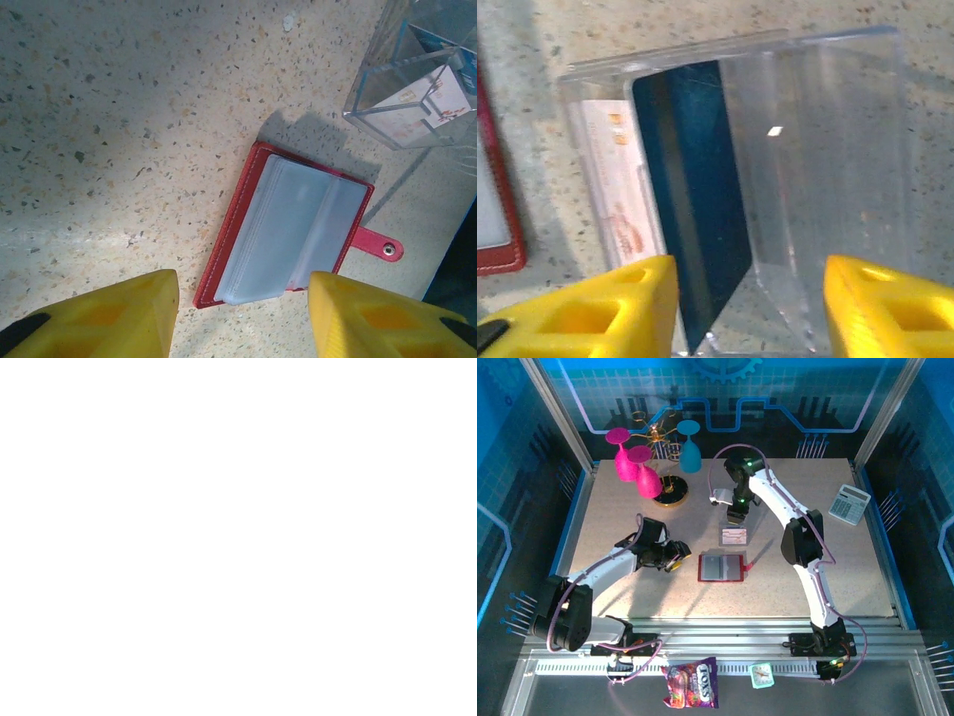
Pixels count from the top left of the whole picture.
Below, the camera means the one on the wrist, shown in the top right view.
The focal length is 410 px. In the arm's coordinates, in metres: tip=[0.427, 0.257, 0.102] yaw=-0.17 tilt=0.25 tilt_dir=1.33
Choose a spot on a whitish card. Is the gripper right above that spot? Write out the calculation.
Whitish card: pixel (611, 182)
Where the gripper would land: (746, 164)
Error right in the image ≈ -0.054 m
Error up in the image ≈ -0.004 m
Image right, in the arm's axes = (cos(yaw), sin(yaw)) = (cos(-0.17), sin(-0.17)) = (0.986, -0.169)
Image up, in the arm's axes = (-sin(yaw), cos(yaw)) = (0.169, 0.986)
Move = error right × image right + error up × image up = -0.054 × (0.986, -0.169) + (-0.004) × (0.169, 0.986) = (-0.054, 0.005) m
Target = tip + move = (0.427, 0.257) + (-0.054, 0.005) = (0.373, 0.262) m
Length of the move = √((-0.054)² + 0.005²) = 0.054 m
Lined up (within 0.02 m)? 0.054 ≥ 0.02, so no
